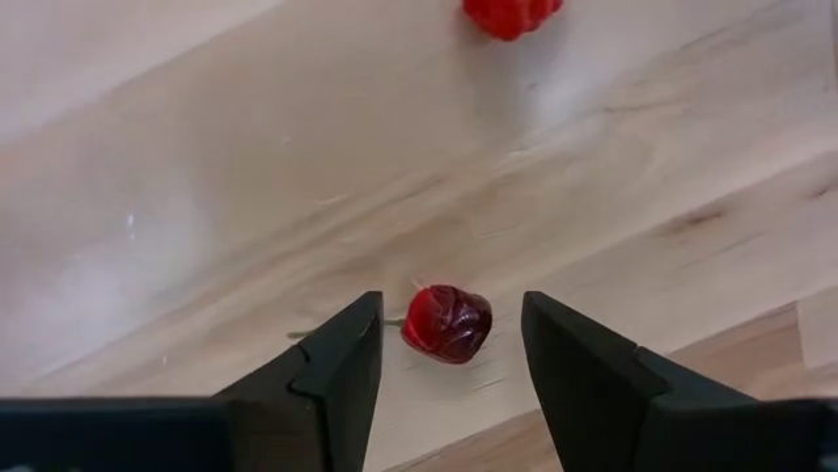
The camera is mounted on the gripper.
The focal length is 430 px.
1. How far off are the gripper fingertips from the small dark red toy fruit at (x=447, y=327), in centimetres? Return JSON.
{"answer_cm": 0.5}
